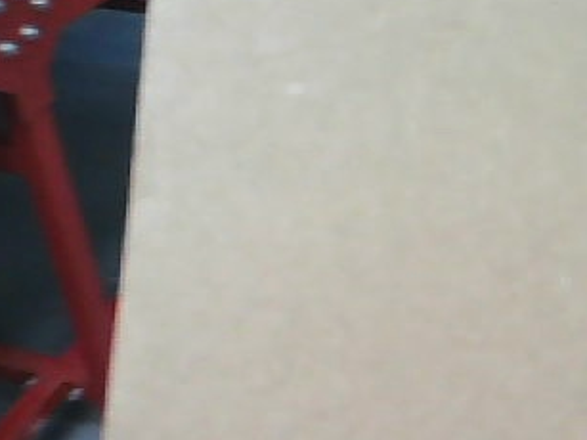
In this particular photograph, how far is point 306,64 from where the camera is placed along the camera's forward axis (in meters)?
0.09

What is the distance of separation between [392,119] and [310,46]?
11 millimetres

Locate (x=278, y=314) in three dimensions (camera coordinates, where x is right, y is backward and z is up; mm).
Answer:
(-1, -84, -8)

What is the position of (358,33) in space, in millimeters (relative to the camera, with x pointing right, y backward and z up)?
(6, -90, 18)

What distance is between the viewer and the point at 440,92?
0.287 feet

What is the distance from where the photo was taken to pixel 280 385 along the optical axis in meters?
0.08

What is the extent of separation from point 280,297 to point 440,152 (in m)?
0.02

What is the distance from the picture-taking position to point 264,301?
0.08 meters

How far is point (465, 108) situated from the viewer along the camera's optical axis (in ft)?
0.28

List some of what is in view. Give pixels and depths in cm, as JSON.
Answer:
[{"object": "tan cardboard box", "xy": [402, 326], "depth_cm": 8.3}]

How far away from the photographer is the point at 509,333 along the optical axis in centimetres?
8.1

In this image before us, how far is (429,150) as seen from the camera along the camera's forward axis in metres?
0.09

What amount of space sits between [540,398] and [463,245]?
0.59 inches

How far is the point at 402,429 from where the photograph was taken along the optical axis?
0.08 m
